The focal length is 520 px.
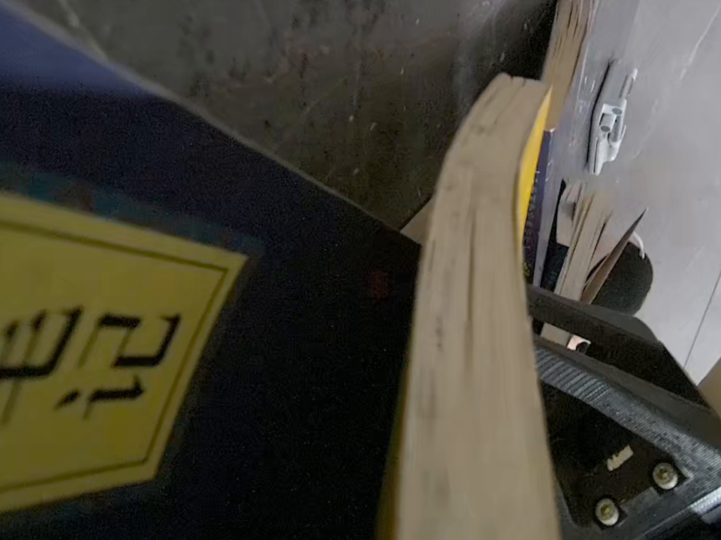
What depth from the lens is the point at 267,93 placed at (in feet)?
0.313

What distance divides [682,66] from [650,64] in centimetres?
3.5

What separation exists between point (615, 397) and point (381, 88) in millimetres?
107

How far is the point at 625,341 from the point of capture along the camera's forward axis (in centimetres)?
19.2

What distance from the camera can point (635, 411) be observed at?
5.81 inches

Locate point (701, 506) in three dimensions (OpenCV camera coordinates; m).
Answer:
(0.103, 0.067, 0.150)

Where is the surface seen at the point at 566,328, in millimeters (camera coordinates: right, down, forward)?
(78, 20, 190)

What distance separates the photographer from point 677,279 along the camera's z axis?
65.0cm

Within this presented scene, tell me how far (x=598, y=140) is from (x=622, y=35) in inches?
4.31

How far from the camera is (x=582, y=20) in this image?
244 millimetres

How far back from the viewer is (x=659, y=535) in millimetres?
157

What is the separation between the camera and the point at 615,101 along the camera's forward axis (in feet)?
1.534

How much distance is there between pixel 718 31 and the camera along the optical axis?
0.561 meters

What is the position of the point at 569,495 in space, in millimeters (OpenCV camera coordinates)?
(71, 71, 170)

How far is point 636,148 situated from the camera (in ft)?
2.083

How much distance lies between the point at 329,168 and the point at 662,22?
2.111 ft

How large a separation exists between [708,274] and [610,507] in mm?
596
